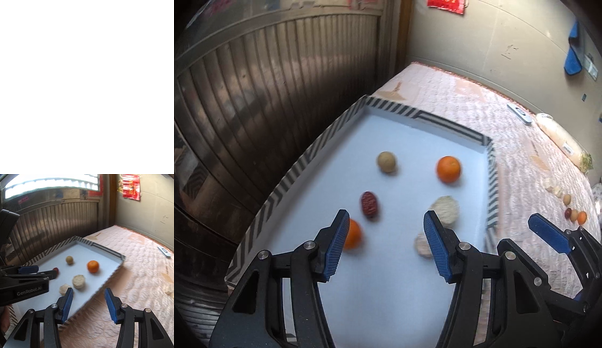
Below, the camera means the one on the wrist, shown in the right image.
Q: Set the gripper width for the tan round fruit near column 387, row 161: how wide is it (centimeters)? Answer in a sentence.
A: A grasp on the tan round fruit near column 387, row 161 requires a jaw opening of about 2.2 centimeters.
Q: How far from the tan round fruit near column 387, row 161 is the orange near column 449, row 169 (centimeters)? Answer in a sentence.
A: The 3D distance between the orange near column 449, row 169 and the tan round fruit near column 387, row 161 comes to 7.5 centimeters.
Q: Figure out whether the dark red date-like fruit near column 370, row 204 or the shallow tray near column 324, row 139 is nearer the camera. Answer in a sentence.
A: In this photo, of the shallow tray near column 324, row 139 and the dark red date-like fruit near column 370, row 204, the one closer to the camera is the dark red date-like fruit.
